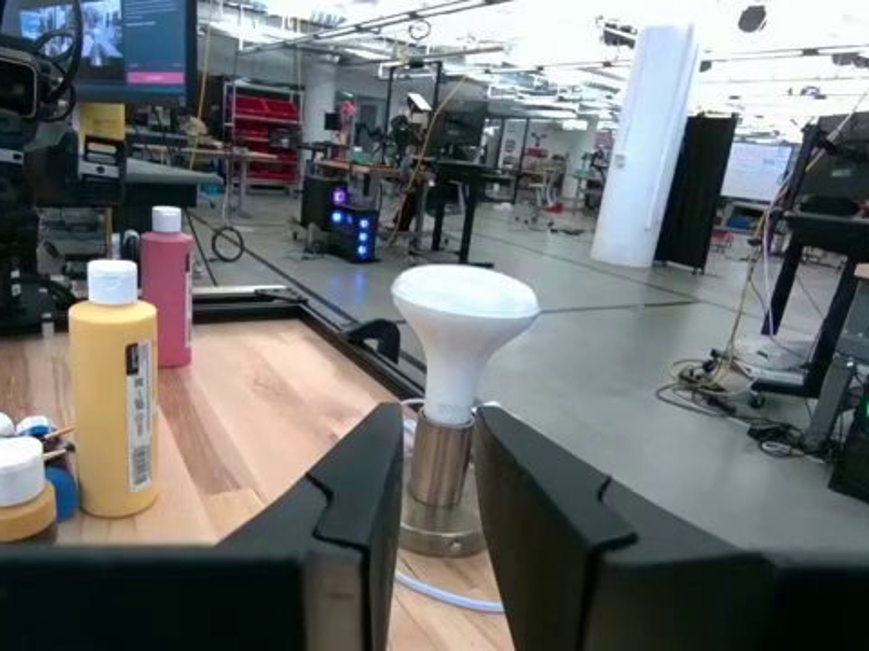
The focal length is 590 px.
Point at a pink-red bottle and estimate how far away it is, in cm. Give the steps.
Position in the image: (169, 243)
Endpoints: (167, 207), (167, 366)
Apparent span = 366 - 207 = 159 px
Physical span ≈ 16.4 cm
Depth = focal length · physical span / apparent span = 590 · 16.4 / 159 = 60.9 cm
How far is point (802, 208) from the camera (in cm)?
297.1
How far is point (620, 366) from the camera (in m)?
3.51
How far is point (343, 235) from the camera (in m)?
5.64
